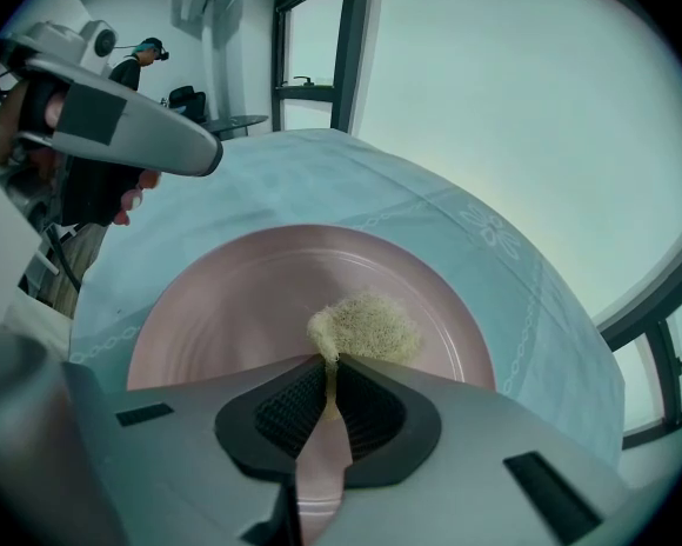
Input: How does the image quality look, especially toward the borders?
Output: The view has a wide-angle, fisheye-like distortion with dark corners and a cool bluish-green tint.
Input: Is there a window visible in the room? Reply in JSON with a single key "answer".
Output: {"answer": "yes"}
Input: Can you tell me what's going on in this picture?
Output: A gripper is holding a beige, porous, sponge-like item over a pink plate on a table with a light blue cloth, while another gripper device and a person in a cap appear at the upper left.
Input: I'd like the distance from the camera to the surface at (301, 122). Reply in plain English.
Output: I'd estimate 113.8cm.
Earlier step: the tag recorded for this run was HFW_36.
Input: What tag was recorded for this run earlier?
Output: The tag recorded for this run was HFW_36.
